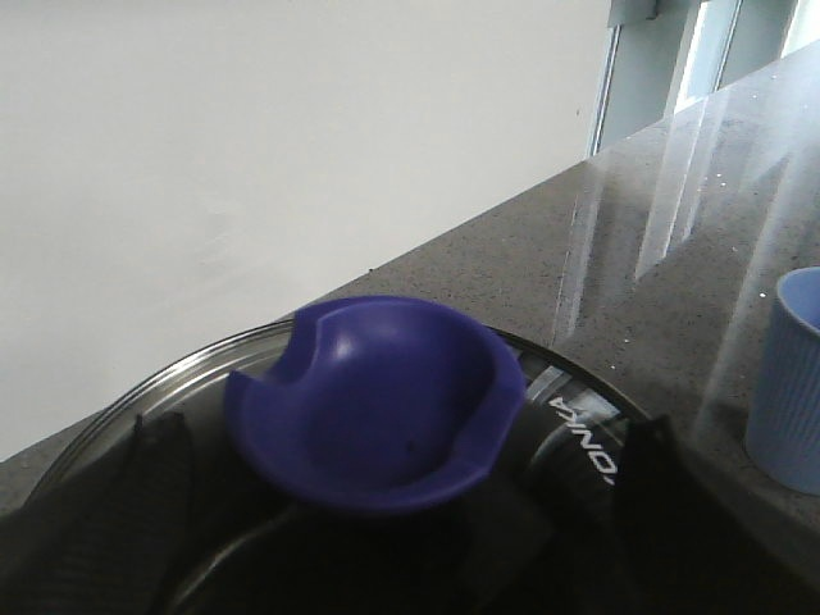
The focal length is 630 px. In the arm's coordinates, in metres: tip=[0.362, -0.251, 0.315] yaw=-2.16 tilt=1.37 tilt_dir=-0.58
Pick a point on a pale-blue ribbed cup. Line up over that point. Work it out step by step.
Pale-blue ribbed cup: pixel (784, 417)
Spot straight below the gripper: (408, 468)
Error right in the image: about 0.197 m
Error up in the image: about 0.164 m
Image right, in the arm's axes = (cos(yaw), sin(yaw)) = (cos(-2.16), sin(-2.16)) = (-0.556, -0.831)
Image up, in the arm's axes = (-sin(yaw), cos(yaw)) = (0.831, -0.556)
Move = error right * image right + error up * image up = 0.197 * (-0.556, -0.831) + 0.164 * (0.831, -0.556) = (0.027, -0.255) m
Target = tip + move = (0.362, -0.251) + (0.027, -0.255) = (0.389, -0.506) m
Length of the move = sqrt(0.027^2 + (-0.255)^2) = 0.256 m
Lined up to begin with (within 0.02 m)? 0.256 >= 0.02, so no
